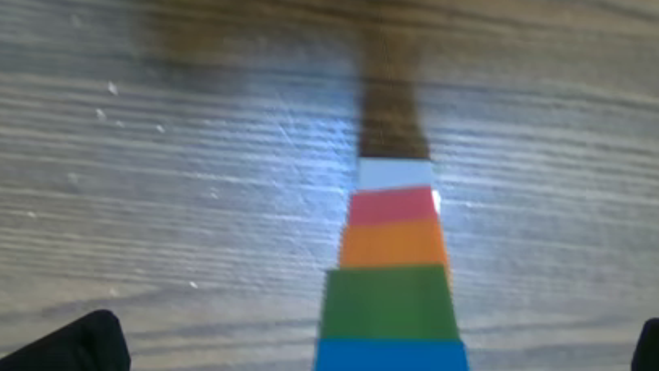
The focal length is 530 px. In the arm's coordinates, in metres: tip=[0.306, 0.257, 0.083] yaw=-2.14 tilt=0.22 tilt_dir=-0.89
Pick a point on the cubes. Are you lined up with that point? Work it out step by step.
Cubes: pixel (392, 323)
Going straight down, the gripper lands at: (381, 339)
Error right in the image ≈ 0.002 m
Error up in the image ≈ 0.000 m
Image right, in the arm's axes = (cos(yaw), sin(yaw)) = (cos(-2.14), sin(-2.14)) = (-0.539, -0.842)
Image up, in the arm's axes = (-sin(yaw), cos(yaw)) = (0.842, -0.539)
Move = error right × image right + error up × image up = 0.002 × (-0.539, -0.842) + 0.000 × (0.842, -0.539) = (-0.001, -0.002) m
Goal = tip + move = (0.306, 0.257) + (-0.001, -0.002) = (0.305, 0.255) m
Distance to move = √((-0.001)² + (-0.002)²) = 0.002 m
Lined up (within 0.02 m)? 0.002 < 0.02, so yes
